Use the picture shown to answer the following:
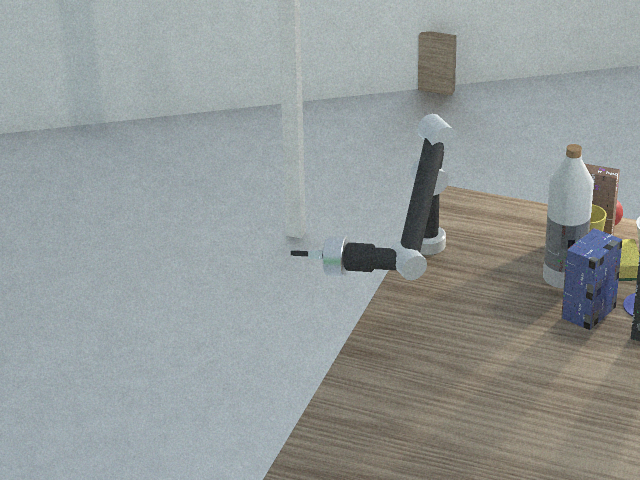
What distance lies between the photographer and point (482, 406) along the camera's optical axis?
10.300 feet

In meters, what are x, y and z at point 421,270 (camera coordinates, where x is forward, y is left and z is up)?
(3.358, -0.204, -0.061)

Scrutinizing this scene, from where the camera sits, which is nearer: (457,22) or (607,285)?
(607,285)

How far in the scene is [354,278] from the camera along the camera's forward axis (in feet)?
16.76

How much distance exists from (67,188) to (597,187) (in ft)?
8.23

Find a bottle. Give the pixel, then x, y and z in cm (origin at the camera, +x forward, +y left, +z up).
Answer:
(566, 213), at (334.8, -49.3, 5.3)

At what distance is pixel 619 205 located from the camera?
3607 mm

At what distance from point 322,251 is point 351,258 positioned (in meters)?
0.07

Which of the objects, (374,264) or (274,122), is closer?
(374,264)

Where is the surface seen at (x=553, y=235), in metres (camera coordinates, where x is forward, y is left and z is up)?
(3.393, -0.473, 0.009)

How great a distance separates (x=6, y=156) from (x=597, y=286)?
9.759 feet

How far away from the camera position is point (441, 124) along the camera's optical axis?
3.41 meters

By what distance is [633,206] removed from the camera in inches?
213.19

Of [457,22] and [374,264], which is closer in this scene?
[374,264]

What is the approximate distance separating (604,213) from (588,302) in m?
0.27

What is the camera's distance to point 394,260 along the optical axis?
335.4 cm

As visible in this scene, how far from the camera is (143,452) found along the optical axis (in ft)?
14.62

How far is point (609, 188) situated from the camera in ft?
11.46
